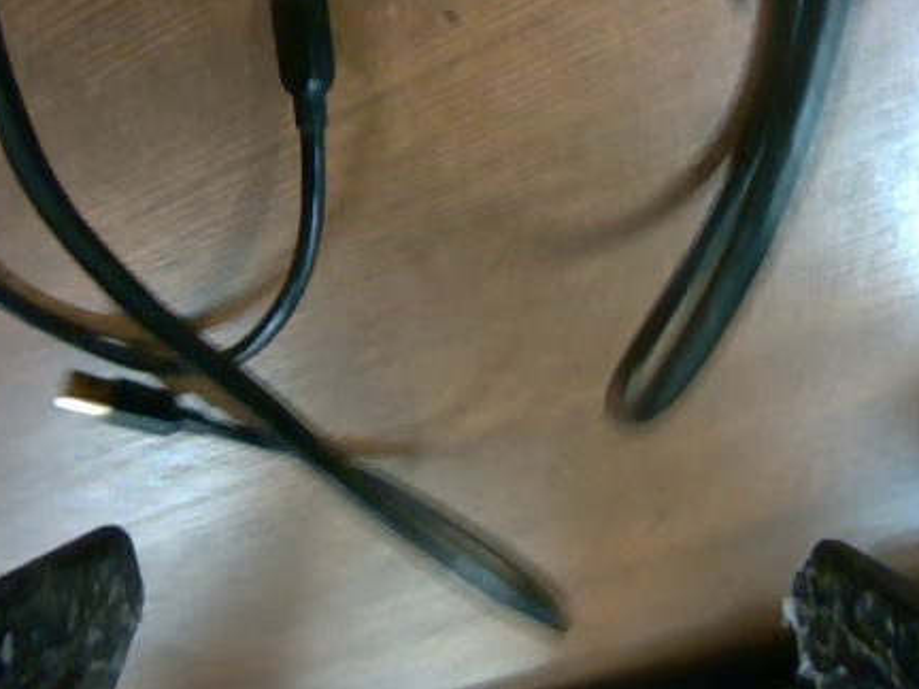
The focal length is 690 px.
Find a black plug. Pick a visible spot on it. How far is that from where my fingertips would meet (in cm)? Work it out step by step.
Where the fingertips would meet: at (478, 571), depth ≈ 9.5 cm
Black plug: at (301, 9), depth ≈ 14.8 cm
Forward = object depth - fingertip depth = 14.8 - 9.5 = 5.3 cm
Right of the fingertips ≈ -3.9 cm
Down from the fingertips ≈ -10.2 cm
Distance = √(forward² + right² + down²) = √(5.3² + (-3.9)² + (-10.2)²) = 12.1 cm
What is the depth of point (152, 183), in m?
0.176
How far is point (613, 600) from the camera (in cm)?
25.6
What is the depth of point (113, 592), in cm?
8.8
